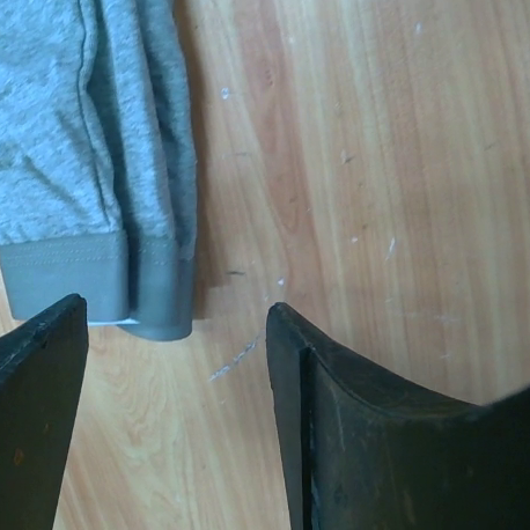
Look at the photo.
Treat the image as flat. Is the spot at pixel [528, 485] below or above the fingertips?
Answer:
below
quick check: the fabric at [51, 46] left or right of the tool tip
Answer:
left
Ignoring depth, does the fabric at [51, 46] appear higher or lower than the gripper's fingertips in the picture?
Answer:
higher
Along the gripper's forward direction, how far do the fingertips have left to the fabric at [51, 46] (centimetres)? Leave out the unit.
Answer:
7.1
